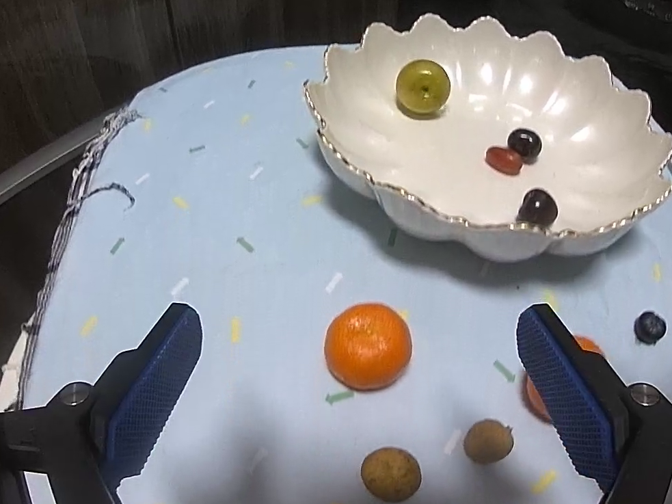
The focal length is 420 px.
Using a depth slice that isolates whichever of the brown speckled fruit located at (388,472) and the yellow-green round fruit located at (422,89) is nearer, would the slice contain the yellow-green round fruit located at (422,89)? Return JSON.
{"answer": "no"}
If someone looks at this photo as it is, which side, right or left, should they search for the scalloped bowl located at (601,163)? Return JSON.
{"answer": "right"}
Suppose a sound pulse were emitted from the camera. Which would it hit later, the yellow-green round fruit located at (422,89) or the mandarin located at (369,345)? Return JSON.
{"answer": "the yellow-green round fruit"}
In a coordinate system for this image where y increases upward, would the yellow-green round fruit located at (422,89) get a higher y value than the mandarin located at (369,345)? Return JSON.
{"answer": "yes"}
